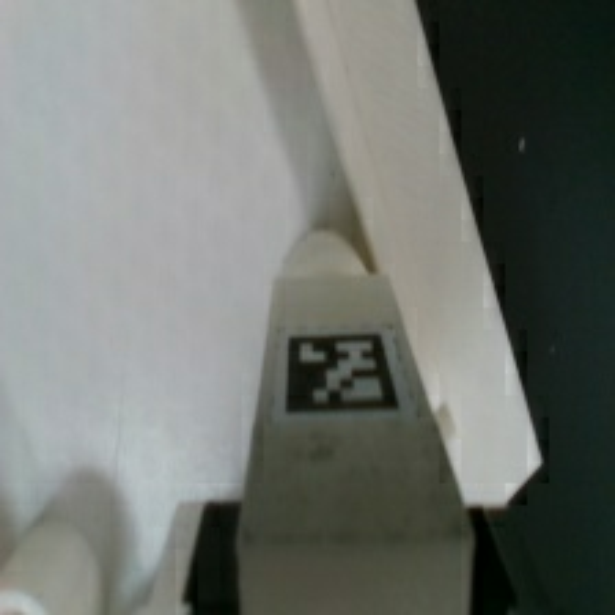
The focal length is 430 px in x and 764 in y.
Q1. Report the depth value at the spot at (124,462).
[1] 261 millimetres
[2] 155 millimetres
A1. 2

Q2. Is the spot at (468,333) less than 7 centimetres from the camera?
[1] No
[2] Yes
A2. 1

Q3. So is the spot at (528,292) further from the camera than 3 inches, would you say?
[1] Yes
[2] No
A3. 1

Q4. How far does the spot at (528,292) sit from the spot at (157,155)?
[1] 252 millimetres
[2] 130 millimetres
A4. 2

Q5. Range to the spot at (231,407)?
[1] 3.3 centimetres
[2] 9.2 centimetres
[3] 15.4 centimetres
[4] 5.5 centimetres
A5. 3

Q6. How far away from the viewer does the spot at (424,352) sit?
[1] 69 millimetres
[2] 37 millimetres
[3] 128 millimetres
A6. 3

